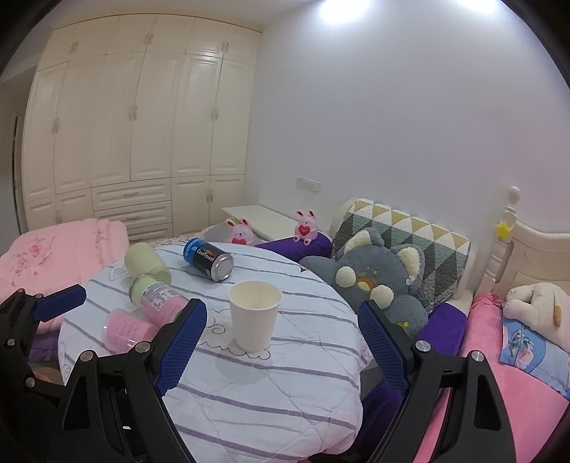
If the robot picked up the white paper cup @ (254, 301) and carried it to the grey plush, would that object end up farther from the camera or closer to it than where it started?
farther
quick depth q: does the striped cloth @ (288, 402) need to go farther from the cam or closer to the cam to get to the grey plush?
farther
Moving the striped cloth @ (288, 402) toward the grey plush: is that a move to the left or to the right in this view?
right
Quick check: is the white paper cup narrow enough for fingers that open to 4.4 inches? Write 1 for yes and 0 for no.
1
